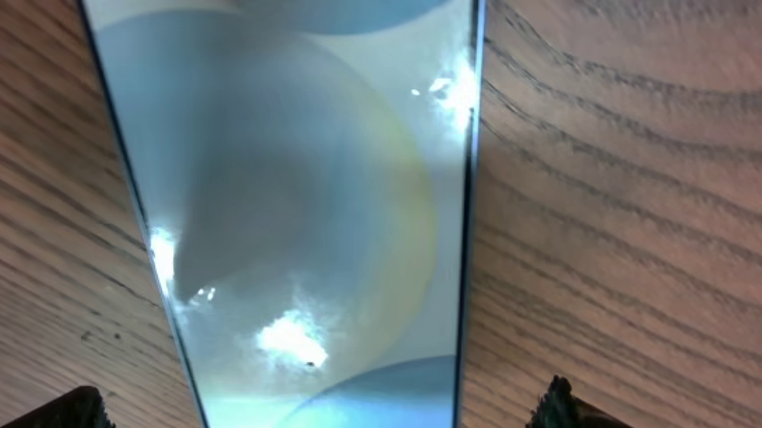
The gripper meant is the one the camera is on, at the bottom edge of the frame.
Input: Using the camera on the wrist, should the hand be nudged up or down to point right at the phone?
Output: Up
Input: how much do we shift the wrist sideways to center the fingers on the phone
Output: Left by 0.6 centimetres
